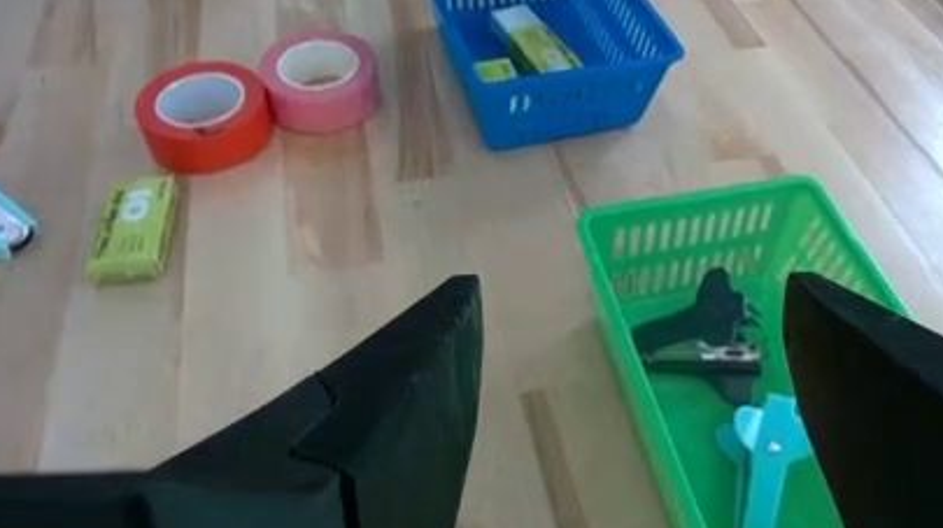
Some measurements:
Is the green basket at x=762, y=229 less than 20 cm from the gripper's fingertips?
no
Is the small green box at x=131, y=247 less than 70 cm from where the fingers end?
yes
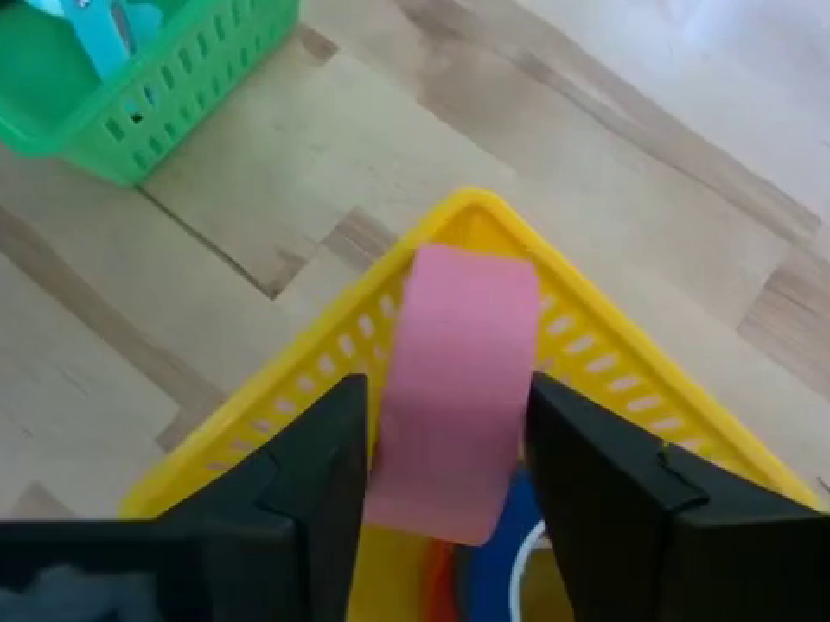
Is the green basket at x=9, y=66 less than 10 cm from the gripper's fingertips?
no
